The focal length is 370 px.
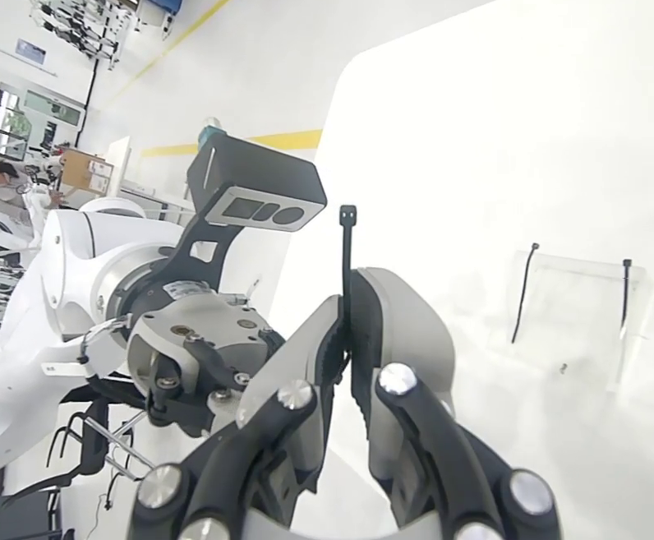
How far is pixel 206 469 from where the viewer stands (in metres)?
0.071

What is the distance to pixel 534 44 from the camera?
39.5 cm

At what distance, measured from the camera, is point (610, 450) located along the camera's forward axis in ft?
0.854

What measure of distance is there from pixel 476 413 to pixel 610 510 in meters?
0.117

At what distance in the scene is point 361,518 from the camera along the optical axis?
0.411 meters

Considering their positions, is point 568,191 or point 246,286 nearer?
point 568,191

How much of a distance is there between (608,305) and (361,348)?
27.7 cm

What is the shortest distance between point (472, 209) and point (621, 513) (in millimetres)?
295

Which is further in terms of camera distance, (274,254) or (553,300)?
(274,254)

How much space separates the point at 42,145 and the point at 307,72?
564.4 centimetres

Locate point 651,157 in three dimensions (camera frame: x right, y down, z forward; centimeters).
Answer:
(26.3, -9.0, 28.9)

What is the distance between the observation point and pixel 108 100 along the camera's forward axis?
5.771 meters

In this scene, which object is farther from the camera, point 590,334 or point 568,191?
point 568,191

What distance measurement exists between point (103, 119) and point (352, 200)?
6494 mm

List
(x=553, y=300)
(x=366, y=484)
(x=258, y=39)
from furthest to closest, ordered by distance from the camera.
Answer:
(x=258, y=39)
(x=366, y=484)
(x=553, y=300)

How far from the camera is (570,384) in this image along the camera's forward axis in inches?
11.42

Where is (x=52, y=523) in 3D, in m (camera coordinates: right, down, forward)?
(-2.849, 2.655, 3.813)

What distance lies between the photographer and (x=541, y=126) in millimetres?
366

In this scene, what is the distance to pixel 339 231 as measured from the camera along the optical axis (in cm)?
57.0

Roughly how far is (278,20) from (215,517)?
3.072m

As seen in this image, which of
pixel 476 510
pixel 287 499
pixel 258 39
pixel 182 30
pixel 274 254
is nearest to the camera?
pixel 476 510

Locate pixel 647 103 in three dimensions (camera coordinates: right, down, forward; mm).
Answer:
(267, -137, 301)

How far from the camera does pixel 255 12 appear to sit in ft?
9.660
